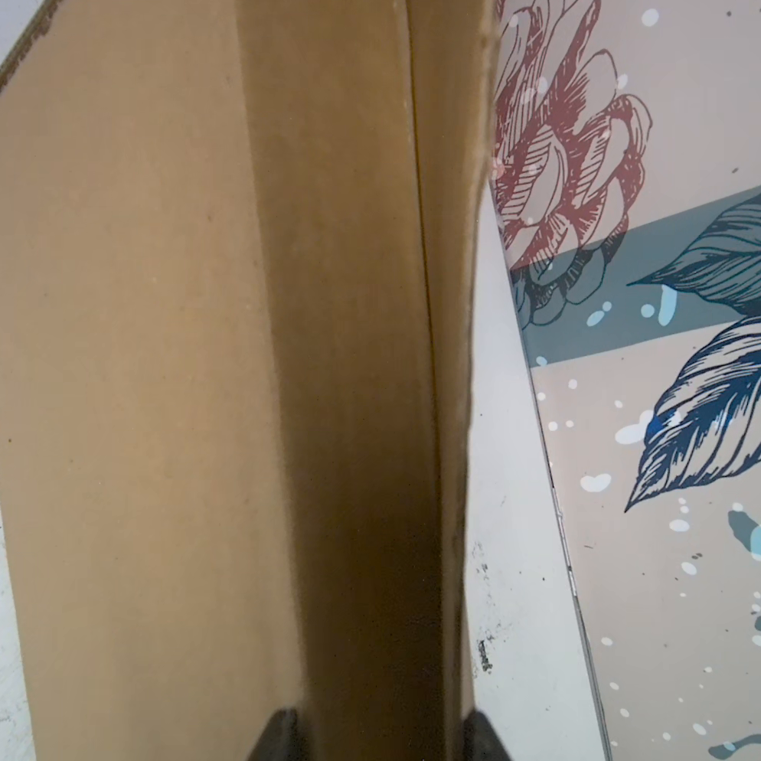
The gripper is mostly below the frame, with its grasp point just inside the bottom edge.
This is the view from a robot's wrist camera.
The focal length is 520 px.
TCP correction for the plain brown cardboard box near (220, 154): left by 2.7 cm, up by 8.9 cm
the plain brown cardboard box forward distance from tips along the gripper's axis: 4.2 cm
